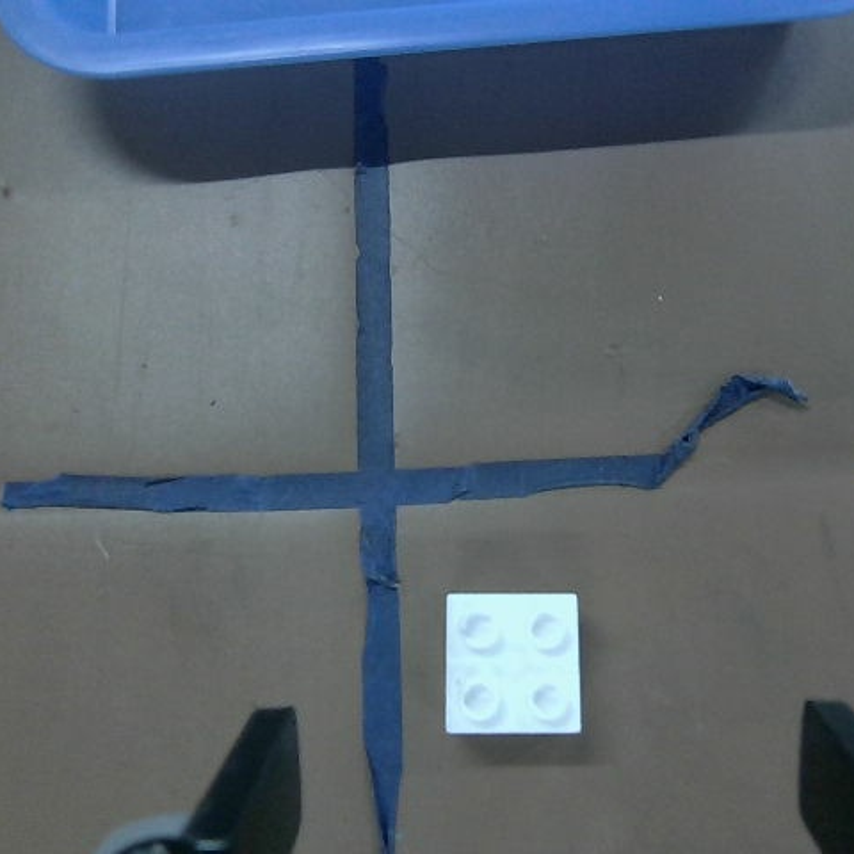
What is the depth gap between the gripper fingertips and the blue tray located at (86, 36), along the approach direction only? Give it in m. 0.077 m
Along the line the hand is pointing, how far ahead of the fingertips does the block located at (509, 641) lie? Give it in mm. 39 mm
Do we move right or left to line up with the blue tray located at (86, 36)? Left
